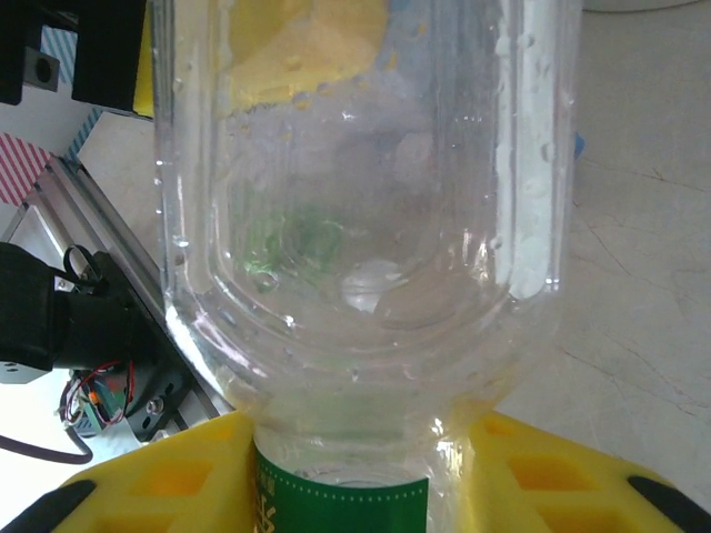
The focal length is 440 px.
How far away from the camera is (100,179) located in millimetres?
486

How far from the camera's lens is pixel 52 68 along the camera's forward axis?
0.420 feet

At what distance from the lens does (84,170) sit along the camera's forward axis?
0.523 meters

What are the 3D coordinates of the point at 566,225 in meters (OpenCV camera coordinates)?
(0.114, -0.022, 0.229)

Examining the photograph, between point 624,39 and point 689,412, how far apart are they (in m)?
0.197

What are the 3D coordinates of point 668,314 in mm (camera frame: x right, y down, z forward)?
(149, 22, 202)

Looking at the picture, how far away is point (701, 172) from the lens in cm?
20.9

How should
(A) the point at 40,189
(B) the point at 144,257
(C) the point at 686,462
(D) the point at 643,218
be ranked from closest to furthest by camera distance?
(C) the point at 686,462 → (D) the point at 643,218 → (B) the point at 144,257 → (A) the point at 40,189

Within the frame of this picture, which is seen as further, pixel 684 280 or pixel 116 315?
pixel 116 315

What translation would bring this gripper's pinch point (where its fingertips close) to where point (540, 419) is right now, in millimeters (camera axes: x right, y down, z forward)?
(94, 41, 126)

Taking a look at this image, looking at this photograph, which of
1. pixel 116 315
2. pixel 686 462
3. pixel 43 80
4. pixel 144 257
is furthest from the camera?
pixel 144 257

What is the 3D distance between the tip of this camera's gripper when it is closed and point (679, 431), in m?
0.178

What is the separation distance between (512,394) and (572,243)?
3.38 inches

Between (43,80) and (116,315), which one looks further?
(116,315)

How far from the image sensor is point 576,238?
23.0cm

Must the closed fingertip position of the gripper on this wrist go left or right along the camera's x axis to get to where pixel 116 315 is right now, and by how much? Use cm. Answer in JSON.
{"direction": "left", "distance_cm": 19.9}

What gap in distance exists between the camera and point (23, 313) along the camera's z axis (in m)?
0.291

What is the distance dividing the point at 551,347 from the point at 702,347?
62 mm

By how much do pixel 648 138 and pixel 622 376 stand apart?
12.3 cm

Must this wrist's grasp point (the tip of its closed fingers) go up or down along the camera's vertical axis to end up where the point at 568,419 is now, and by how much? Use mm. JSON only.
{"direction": "down", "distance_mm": 39}

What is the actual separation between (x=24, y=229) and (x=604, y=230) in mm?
640

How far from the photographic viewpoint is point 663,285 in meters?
0.206

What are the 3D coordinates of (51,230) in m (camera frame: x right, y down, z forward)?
(-0.356, -0.045, 0.516)

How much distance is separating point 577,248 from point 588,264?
0.010 meters

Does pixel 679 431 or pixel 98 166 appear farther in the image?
pixel 98 166

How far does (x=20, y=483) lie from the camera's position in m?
0.431

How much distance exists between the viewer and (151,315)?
38.3 cm
